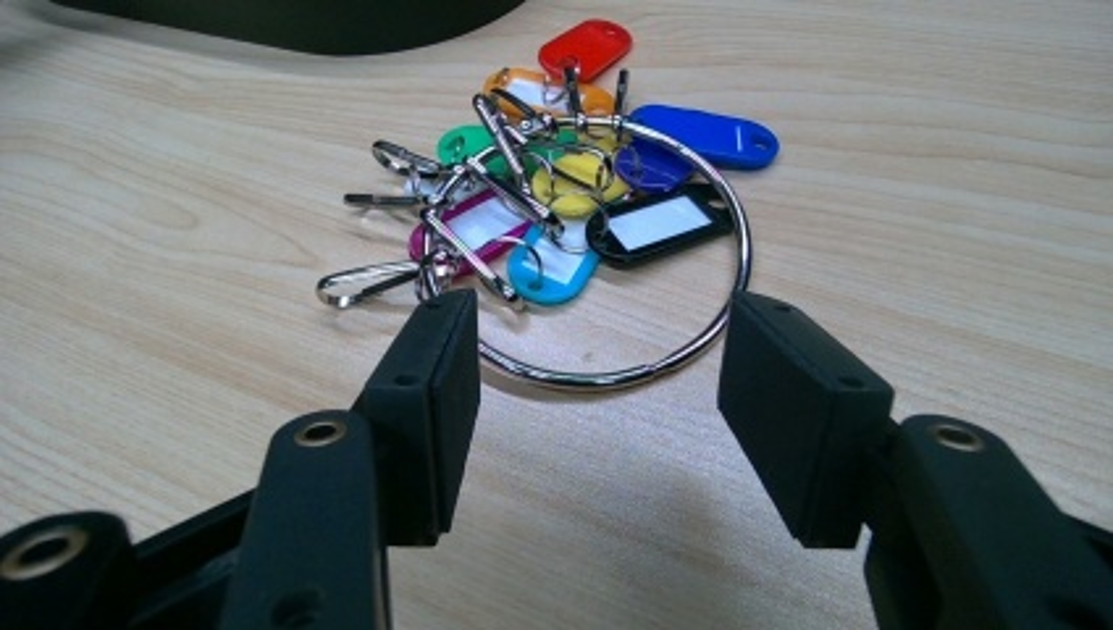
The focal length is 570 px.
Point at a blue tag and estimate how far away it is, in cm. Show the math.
Location: (731, 140)
Edges: (650, 127), (779, 151)
Apparent span = sqrt((779 - 650)^2 + (151 - 127)^2) = 131 px
Real span ≈ 4.0 cm
Distance = focal length * real span / apparent span = 570 * 4.0 / 131 = 17.4 cm
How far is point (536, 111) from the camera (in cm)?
17.6
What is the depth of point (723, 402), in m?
0.124
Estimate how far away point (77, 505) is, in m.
0.129
